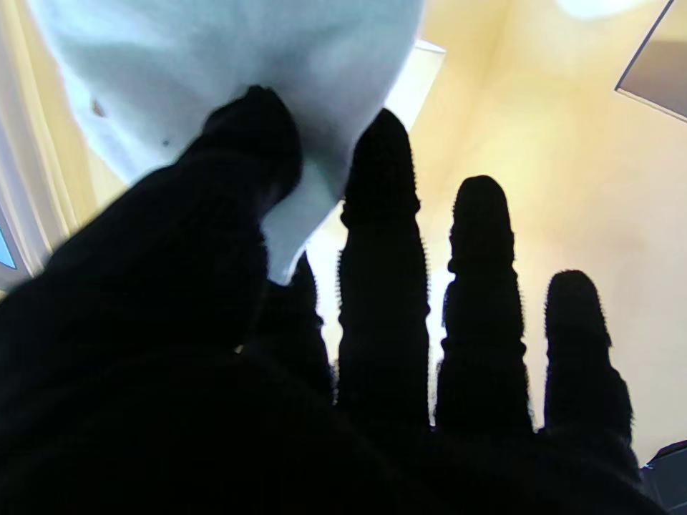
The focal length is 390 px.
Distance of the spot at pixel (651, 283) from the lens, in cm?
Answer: I'd estimate 50.9 centimetres.
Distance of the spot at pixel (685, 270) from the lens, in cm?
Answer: I'd estimate 48.4 centimetres.
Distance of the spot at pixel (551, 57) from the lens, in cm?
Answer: I'd estimate 39.5 centimetres.
